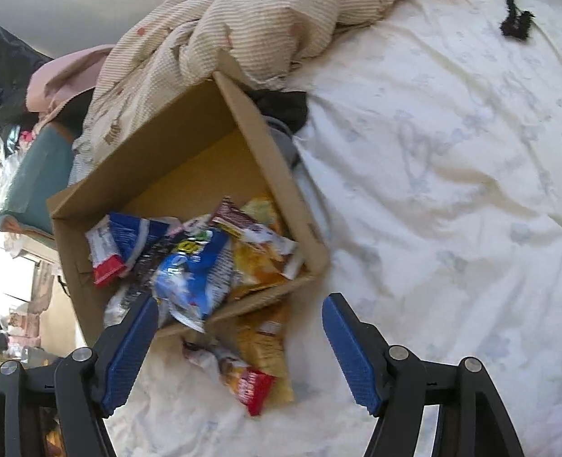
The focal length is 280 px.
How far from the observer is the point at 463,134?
0.723 feet

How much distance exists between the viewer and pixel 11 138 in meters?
0.67

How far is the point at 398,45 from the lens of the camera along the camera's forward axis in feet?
1.01

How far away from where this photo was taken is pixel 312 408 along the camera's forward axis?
206 millimetres

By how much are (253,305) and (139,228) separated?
0.615 ft

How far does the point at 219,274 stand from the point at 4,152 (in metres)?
1.19

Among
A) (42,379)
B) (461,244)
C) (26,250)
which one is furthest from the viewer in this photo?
(26,250)

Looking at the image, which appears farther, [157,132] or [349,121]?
[349,121]

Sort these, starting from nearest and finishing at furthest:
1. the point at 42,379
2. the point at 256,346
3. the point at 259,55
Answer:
1. the point at 42,379
2. the point at 256,346
3. the point at 259,55

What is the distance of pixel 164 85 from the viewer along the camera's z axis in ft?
1.52

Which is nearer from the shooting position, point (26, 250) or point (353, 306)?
point (353, 306)

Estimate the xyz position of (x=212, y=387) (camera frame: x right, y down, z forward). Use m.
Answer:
(-0.067, 0.170, 0.256)

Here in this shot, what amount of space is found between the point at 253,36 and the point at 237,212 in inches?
11.25

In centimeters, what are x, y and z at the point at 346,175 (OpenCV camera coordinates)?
(6.9, -5.5, 28.4)

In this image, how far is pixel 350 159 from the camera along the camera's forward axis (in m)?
0.29

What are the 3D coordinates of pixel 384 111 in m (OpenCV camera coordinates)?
(0.120, -0.129, 0.278)

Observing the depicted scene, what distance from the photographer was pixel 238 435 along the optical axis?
0.716 feet

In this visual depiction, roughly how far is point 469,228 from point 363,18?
0.37 meters

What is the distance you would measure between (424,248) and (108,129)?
706 millimetres

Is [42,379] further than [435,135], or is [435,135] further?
[435,135]

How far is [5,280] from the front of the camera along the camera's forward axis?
1567 millimetres

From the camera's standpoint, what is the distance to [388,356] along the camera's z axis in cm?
7.6

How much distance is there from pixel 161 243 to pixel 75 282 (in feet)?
0.41
